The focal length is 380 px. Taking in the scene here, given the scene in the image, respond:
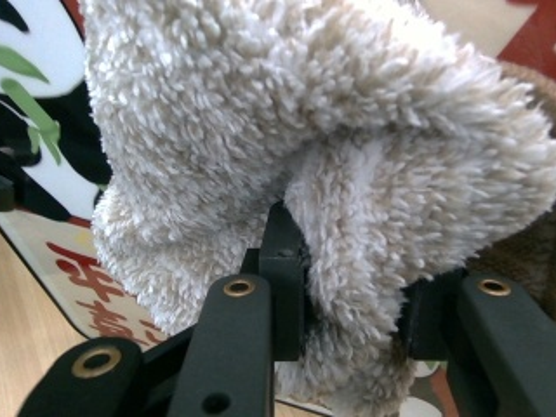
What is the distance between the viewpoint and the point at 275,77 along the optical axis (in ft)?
0.23

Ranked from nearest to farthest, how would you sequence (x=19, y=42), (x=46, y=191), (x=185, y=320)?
(x=185, y=320)
(x=19, y=42)
(x=46, y=191)

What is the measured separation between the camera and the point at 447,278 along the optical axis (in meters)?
0.07

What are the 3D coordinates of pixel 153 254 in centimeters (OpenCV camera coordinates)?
(-3.6, 1.3, 11.4)

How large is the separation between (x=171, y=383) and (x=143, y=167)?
0.05 metres

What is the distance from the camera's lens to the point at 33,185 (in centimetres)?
20.2

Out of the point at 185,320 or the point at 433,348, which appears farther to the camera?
the point at 185,320

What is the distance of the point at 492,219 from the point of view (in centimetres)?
6.5

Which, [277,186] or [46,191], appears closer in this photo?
[277,186]

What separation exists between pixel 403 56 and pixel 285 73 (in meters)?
0.02

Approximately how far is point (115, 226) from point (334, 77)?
0.08m

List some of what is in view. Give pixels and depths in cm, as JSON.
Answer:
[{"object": "cloth", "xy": [311, 131], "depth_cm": 7.5}]

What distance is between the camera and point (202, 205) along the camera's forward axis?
0.312ft

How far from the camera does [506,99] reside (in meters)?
0.06

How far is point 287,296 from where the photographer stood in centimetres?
7.7

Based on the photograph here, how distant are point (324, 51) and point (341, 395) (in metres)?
0.08

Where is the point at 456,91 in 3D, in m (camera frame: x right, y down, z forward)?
(0.030, -0.020, 0.061)

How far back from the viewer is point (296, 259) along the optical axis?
75 mm
